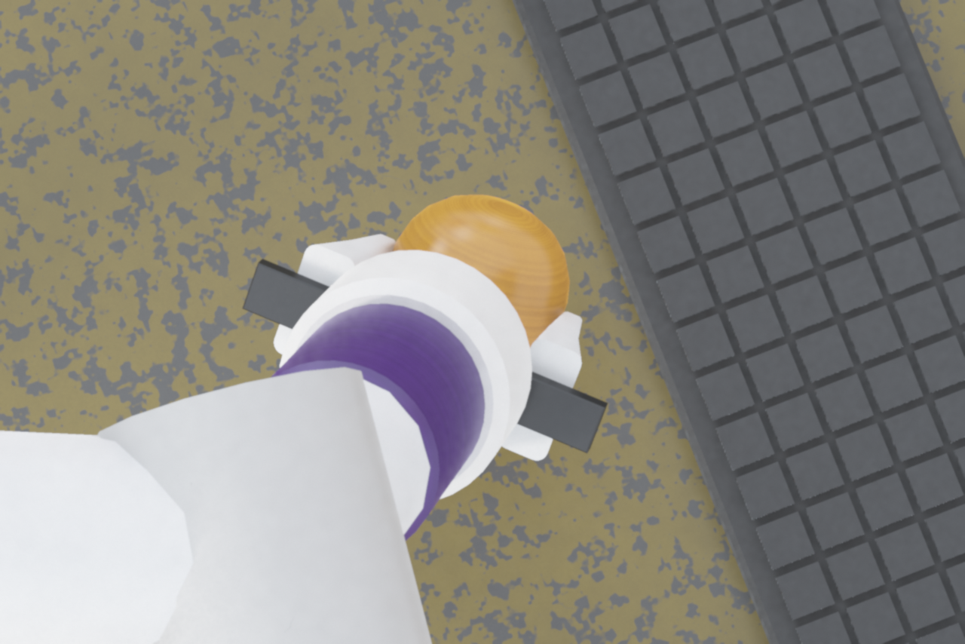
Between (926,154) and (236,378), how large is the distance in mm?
261

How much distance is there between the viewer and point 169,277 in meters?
1.196

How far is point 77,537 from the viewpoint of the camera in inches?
32.60

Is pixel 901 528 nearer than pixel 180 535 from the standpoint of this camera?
No

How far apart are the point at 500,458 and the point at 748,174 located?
13.6 cm

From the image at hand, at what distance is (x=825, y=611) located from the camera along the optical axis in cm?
116.5

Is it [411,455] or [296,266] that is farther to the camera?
[296,266]

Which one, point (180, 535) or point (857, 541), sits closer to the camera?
point (180, 535)

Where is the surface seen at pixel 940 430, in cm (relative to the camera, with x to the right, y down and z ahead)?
(16.3, 3.9, 117.4)

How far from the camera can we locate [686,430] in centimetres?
117.8

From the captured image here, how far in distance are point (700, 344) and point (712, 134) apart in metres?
0.076

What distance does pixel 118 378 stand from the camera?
3.909 ft

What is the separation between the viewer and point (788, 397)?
1.175 meters

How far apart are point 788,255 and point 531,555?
0.141 meters

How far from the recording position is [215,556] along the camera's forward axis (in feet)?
2.725

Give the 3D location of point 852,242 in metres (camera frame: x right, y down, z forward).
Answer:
(0.133, -0.029, 1.180)

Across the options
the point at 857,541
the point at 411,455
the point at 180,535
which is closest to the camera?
the point at 180,535

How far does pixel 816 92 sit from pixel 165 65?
0.780 feet

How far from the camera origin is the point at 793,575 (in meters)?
1.164

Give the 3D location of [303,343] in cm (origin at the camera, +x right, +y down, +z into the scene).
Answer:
(-5.3, 0.6, 97.4)

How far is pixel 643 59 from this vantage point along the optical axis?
1.192m

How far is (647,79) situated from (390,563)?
0.382m

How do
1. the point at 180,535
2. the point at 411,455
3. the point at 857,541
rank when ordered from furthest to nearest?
the point at 857,541 > the point at 411,455 > the point at 180,535
